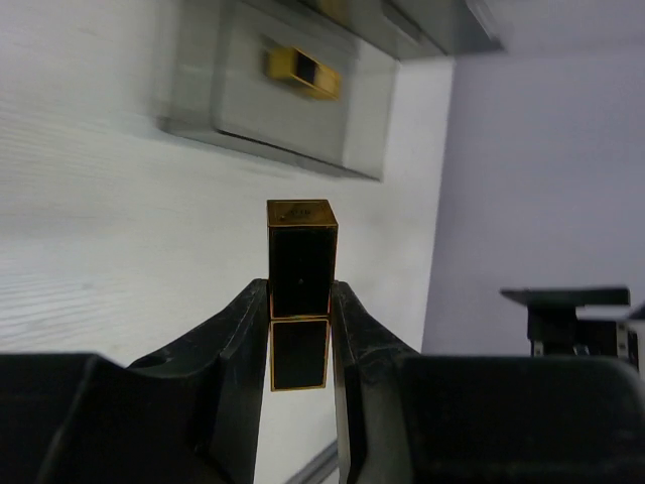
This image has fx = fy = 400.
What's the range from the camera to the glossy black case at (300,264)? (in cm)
13.5 centimetres

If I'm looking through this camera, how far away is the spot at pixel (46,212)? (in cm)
20.4 centimetres

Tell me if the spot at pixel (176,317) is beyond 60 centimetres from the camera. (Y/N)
N

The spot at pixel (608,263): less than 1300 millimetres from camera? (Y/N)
Y

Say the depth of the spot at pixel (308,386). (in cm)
16.2 centimetres

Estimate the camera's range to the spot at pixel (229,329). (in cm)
9.5 centimetres

